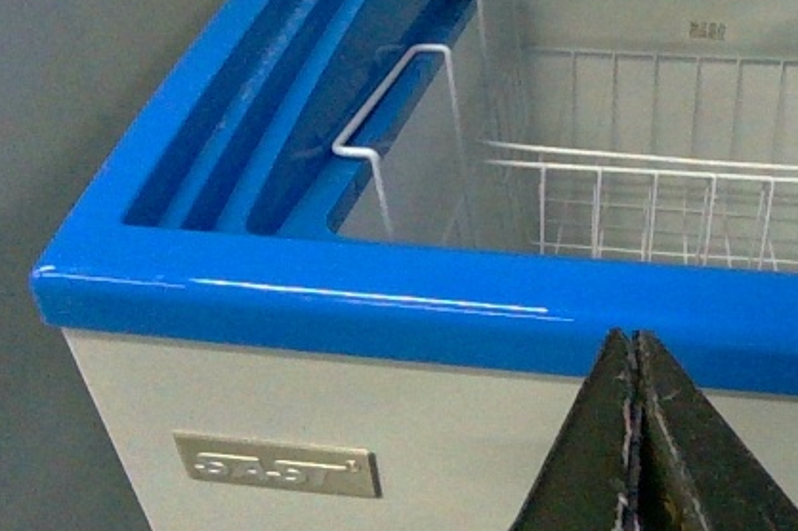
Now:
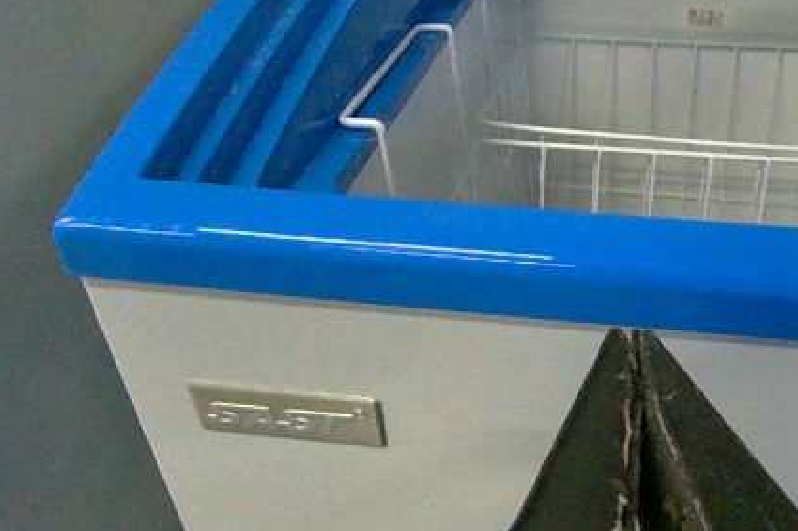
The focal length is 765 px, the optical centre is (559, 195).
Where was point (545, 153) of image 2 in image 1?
[544, 173]
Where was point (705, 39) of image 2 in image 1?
[707, 52]
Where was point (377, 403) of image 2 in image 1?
[371, 455]
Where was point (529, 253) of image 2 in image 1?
[527, 305]
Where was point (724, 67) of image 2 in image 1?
[726, 80]
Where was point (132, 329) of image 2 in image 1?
[116, 379]
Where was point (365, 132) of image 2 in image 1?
[360, 163]
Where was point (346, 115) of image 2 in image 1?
[340, 143]
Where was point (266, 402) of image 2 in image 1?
[255, 453]
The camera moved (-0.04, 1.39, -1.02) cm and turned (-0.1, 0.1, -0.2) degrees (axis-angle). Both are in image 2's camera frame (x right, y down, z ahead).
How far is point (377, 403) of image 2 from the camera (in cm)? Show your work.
Same point in image 1: (371, 455)
Lens distortion: small
With the camera's turn undone = (371, 455) rotated by (0.1, -0.1, 0.2) degrees = (369, 453)
Disparity in y = 453 - 403 = 50 px
Pixels from centre = 453 - 195 = 258 px
Depth = (focal length · move down - pixels from centre · move ahead) / disparity = (765 · 1.39 - 258 · (-1.02)) / 50 = (1063.35 - (-263.16)) / 50 = 1326.51 / 50 = 26.5 cm
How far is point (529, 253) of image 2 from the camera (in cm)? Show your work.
Same point in image 1: (527, 305)
Lens distortion: small
With the camera's turn undone = (527, 305) rotated by (0.1, -0.1, 0.2) degrees = (525, 304)
Disparity in y = 304 - 253 = 51 px
Pixels from centre = 304 - 195 = 109 px
Depth = (focal length · move down - pixels from centre · move ahead) / disparity = (765 · 1.39 - 109 · (-1.02)) / 51 = (1063.35 - (-111.18)) / 51 = 1174.53 / 51 = 23.0 cm
